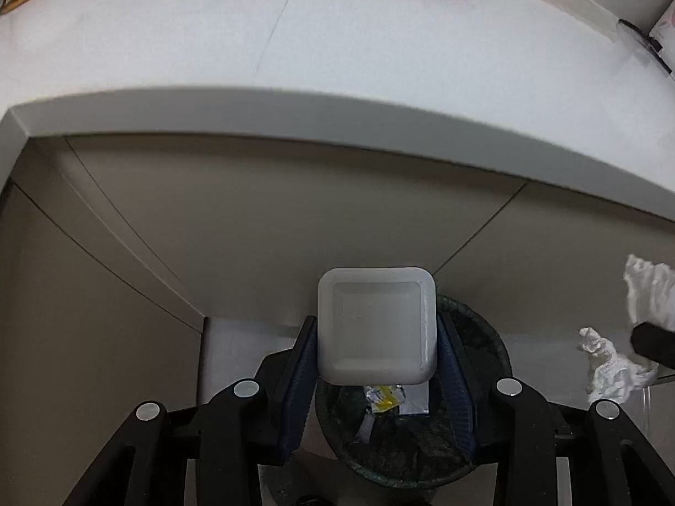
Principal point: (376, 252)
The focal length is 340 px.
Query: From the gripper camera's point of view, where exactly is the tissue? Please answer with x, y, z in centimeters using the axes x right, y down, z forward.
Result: [14.8, 2.6, 13.4]
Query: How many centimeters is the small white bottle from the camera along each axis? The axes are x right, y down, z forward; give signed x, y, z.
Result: [0.1, 2.7, 10.8]
